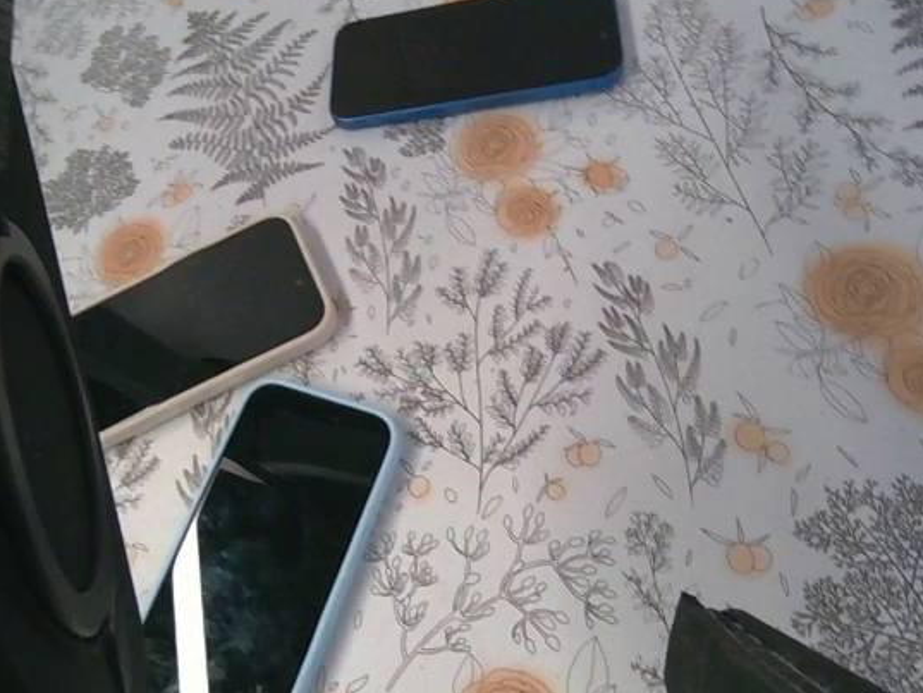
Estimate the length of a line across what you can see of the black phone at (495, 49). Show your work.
Physical size ≈ 14.5 cm
Opposite edges: (332, 76), (617, 29)
Size in the image = √((617 - 332)² + (76 - 29)²) = 289 px
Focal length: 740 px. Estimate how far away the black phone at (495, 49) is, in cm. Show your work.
Distance from the camera = focal length × physical size / size in the image = 740 × 14.5 / 289 = 37.1 cm
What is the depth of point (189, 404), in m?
0.34
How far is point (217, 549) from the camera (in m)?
0.31
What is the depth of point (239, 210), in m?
0.38
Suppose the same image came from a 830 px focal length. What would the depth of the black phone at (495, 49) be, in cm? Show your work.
Distance from the camera = focal length × physical size / size in the image = 830 × 14.5 / 289 = 41.6 cm
